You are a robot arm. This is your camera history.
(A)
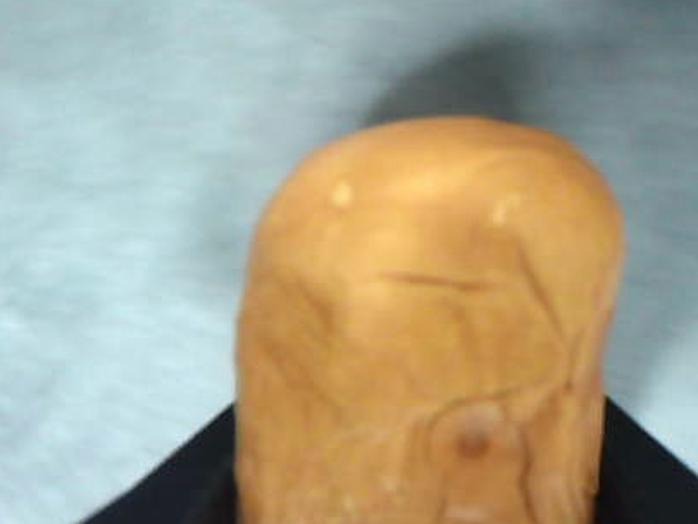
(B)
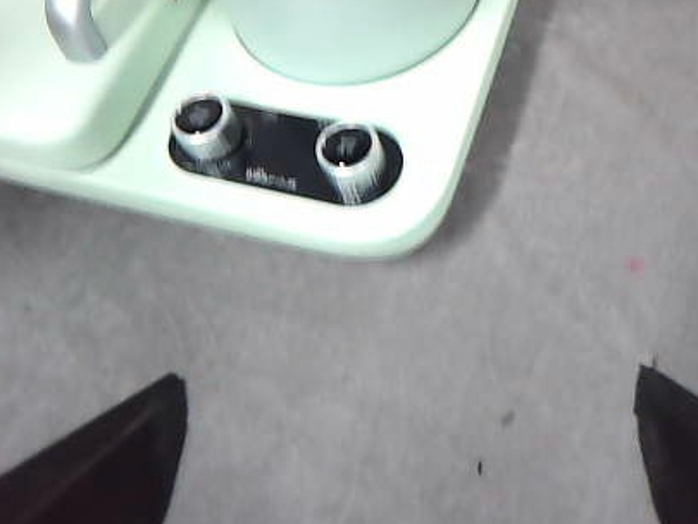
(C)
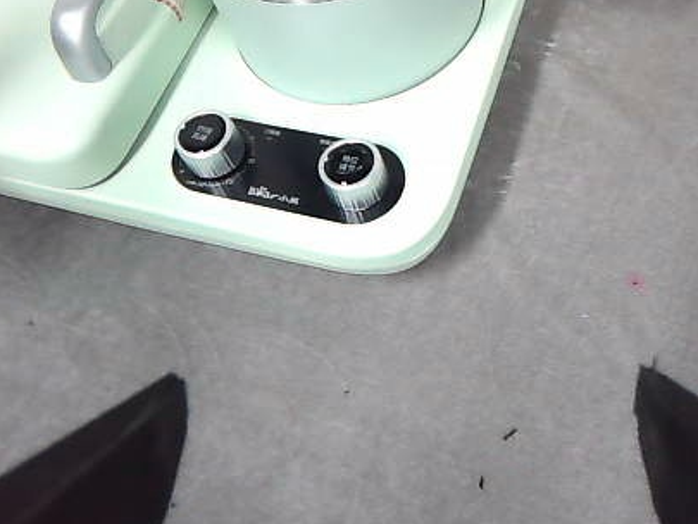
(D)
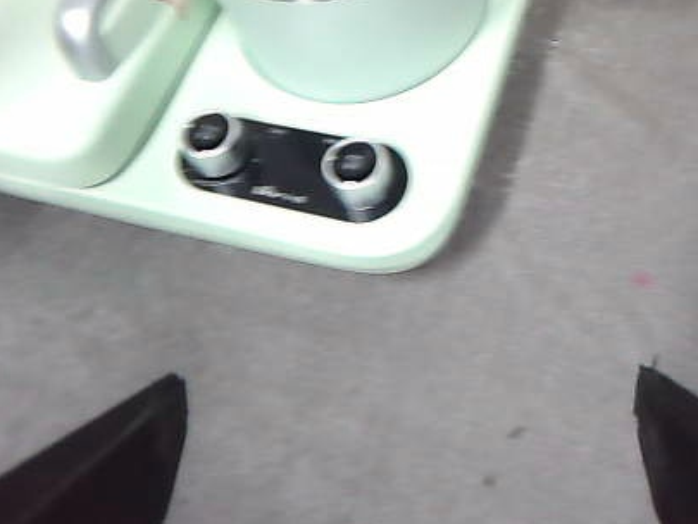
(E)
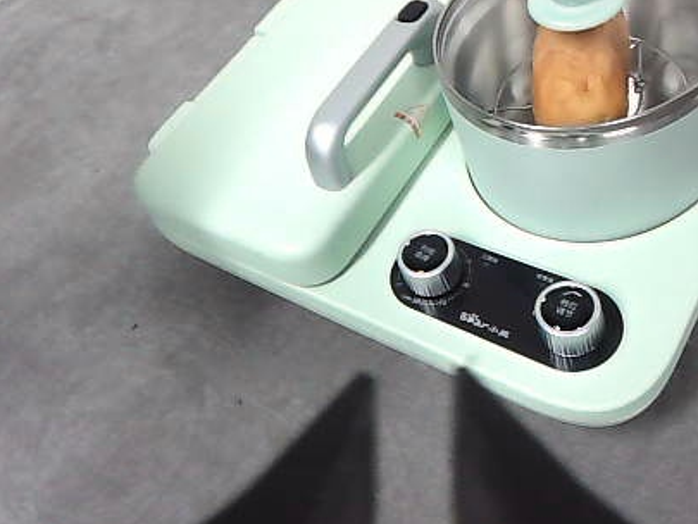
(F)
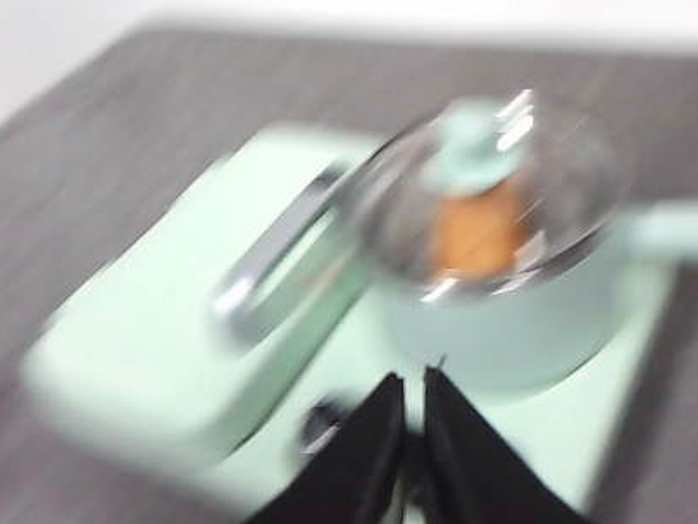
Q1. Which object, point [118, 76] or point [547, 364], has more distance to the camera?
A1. point [118, 76]

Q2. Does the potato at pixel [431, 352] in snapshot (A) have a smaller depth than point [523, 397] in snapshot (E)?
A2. yes

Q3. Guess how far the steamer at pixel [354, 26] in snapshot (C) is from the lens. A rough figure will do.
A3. 38 cm

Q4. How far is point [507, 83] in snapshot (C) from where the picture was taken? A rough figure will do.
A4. 48 cm

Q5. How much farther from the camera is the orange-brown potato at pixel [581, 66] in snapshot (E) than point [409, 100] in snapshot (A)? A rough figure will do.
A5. 25 cm

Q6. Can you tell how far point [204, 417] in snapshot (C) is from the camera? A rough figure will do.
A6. 43 cm

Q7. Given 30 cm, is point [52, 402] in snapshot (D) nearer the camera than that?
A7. no

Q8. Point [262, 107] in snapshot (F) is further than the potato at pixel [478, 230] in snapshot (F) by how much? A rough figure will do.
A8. 44 cm

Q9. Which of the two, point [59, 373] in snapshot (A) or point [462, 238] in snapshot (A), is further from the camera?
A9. point [59, 373] in snapshot (A)

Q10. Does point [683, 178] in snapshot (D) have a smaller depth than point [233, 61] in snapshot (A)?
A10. no

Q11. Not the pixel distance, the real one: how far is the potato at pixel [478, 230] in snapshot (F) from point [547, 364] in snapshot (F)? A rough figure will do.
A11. 8 cm

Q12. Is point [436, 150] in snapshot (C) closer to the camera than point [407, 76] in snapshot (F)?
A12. yes

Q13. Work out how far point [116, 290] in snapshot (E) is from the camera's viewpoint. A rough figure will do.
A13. 59 cm

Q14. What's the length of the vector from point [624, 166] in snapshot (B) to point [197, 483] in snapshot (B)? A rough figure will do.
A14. 29 cm

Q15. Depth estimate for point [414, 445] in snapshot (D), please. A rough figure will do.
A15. 40 cm

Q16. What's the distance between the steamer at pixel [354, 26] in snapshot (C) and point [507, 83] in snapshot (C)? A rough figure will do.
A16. 14 cm

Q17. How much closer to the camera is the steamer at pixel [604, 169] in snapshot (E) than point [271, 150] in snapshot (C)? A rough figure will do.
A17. 6 cm

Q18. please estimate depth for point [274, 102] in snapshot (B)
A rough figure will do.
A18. 44 cm

